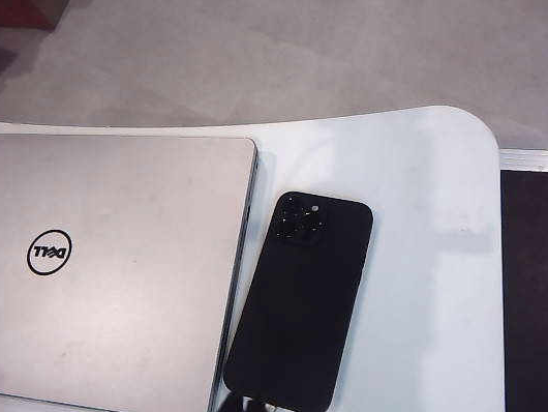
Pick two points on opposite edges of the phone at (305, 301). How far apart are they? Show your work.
Physical size ≈ 8.0 cm
Endpoints: (249, 288), (351, 313)
Apparent size = √((351 - 249)² + (313 - 288)²) = 105 px
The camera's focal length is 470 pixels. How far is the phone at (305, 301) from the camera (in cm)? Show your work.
Distance from the camera = focal length · physical size / apparent size = 470 · 8.0 / 105 = 35.8 cm
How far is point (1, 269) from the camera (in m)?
0.398
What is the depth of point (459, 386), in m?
0.321
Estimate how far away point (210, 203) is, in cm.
38.7
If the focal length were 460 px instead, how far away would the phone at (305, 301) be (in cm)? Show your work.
Distance from the camera = focal length · physical size / apparent size = 460 · 8.0 / 105 = 35.0 cm
